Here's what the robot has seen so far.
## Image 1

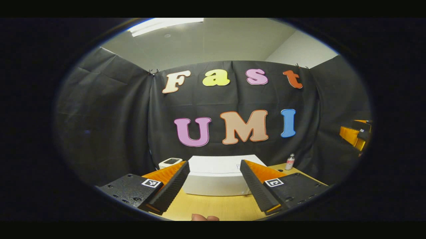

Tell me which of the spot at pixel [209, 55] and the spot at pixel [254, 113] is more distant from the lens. the spot at pixel [209, 55]
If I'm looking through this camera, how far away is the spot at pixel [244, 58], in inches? 43.7 in
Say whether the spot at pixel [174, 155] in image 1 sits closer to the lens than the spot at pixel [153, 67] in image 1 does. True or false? true
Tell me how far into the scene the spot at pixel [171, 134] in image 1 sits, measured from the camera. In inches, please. 30.6 in
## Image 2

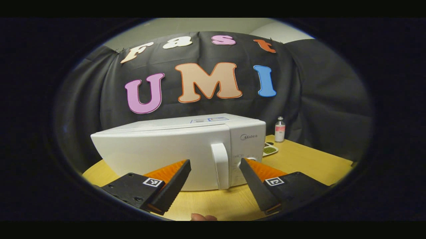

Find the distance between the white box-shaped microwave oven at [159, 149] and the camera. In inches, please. 6.4 in
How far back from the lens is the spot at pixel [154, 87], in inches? 20.0 in
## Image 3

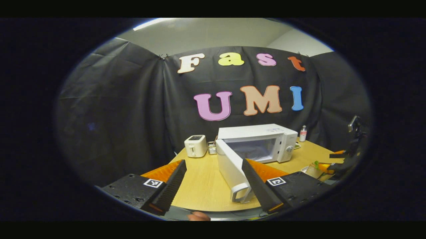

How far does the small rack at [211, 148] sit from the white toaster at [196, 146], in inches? 6.8 in
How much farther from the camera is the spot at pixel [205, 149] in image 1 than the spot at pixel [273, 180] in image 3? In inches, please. 27.3 in
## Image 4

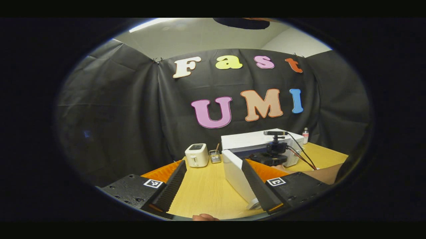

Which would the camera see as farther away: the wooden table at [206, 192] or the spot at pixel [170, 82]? the spot at pixel [170, 82]
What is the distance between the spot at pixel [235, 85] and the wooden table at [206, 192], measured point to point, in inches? 33.0 in
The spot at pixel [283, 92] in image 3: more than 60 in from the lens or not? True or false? false
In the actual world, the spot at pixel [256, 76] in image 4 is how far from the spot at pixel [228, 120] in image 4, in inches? 19.2 in
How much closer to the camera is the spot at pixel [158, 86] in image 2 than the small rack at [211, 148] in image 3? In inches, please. 11.3 in
